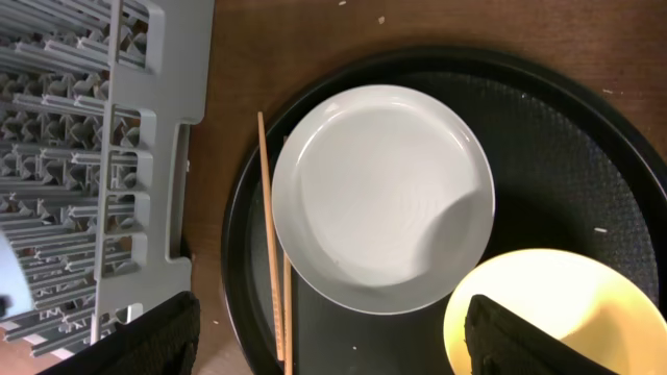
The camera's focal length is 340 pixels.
The pale plate @ x=383, y=182 appears at a camera distance of 11.5 inches.
The true width of the pale plate @ x=383, y=182 is 7.3 inches.
